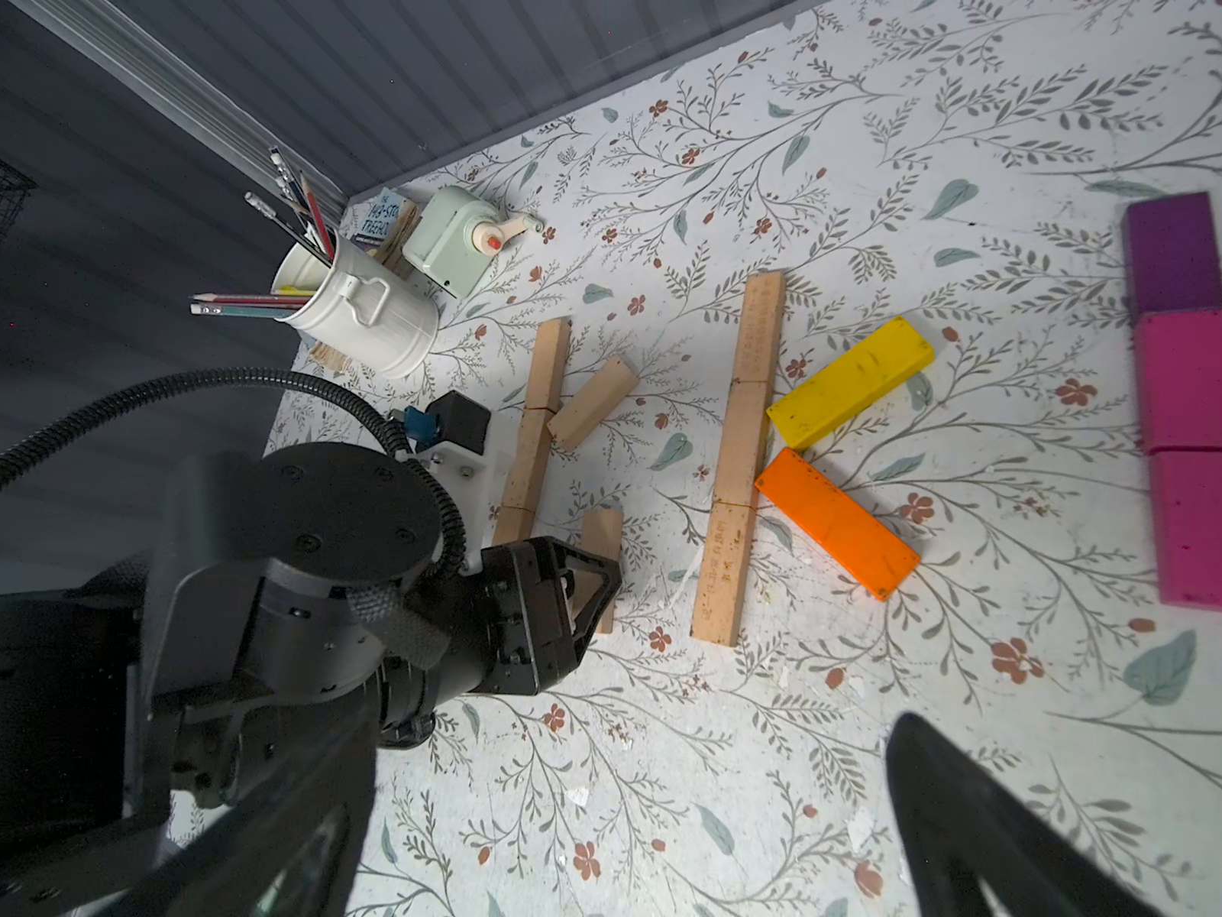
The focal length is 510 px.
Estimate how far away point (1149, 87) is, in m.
0.28
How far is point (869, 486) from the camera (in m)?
0.29
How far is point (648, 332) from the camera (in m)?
0.40
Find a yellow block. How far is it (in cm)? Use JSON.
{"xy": [849, 382], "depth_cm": 30.0}
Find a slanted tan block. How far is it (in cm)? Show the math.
Location: (592, 403)
Endpoints: (553, 440), (630, 367)
Apparent size = √((630 - 553)² + (440 - 367)²) = 106 px
True size ≈ 7.9 cm
Depth = focal length · true size / apparent size = 510 · 7.9 / 106 = 38.0 cm
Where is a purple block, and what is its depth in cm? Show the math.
Location: (1171, 251)
Endpoints: (1166, 197), (1178, 312)
Apparent size = √((1178 - 1166)² + (312 - 197)²) = 116 px
True size ≈ 5.8 cm
Depth = focal length · true size / apparent size = 510 · 5.8 / 116 = 25.5 cm
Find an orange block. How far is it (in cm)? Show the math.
Location: (838, 523)
Endpoints: (818, 543), (855, 501)
Apparent size = √((855 - 818)² + (543 - 501)²) = 56 px
True size ≈ 2.9 cm
Depth = focal length · true size / apparent size = 510 · 2.9 / 56 = 26.4 cm
